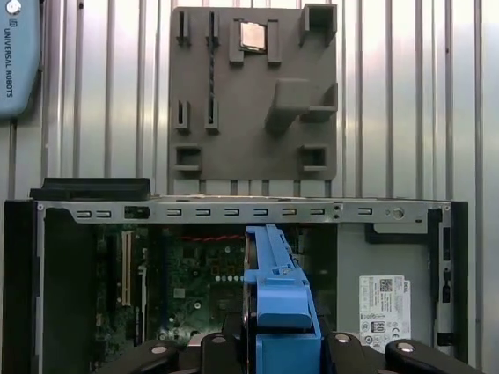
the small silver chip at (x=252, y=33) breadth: 3.1 centimetres
